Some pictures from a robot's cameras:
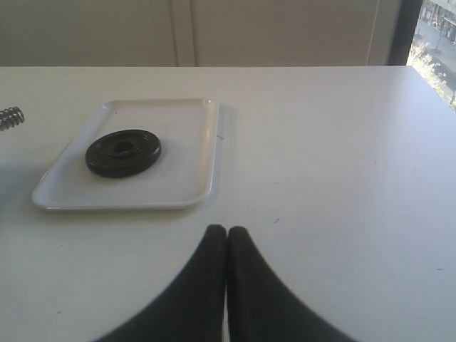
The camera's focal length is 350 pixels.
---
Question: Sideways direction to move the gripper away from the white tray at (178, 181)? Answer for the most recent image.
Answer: right

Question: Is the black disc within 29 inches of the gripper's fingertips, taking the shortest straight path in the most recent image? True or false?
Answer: True

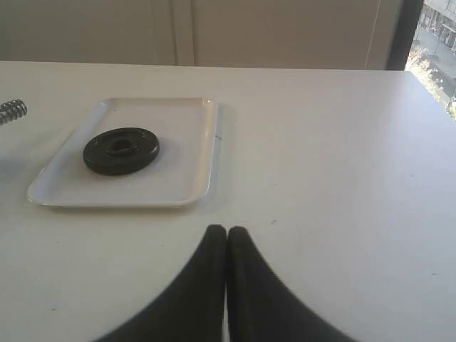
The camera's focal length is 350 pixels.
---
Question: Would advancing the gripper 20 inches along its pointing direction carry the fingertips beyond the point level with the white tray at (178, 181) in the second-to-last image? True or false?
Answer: True

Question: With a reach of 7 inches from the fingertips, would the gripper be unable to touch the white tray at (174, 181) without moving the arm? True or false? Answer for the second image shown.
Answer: True

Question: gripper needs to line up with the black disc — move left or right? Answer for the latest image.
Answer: left

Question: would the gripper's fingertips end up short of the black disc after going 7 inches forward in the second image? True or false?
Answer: True

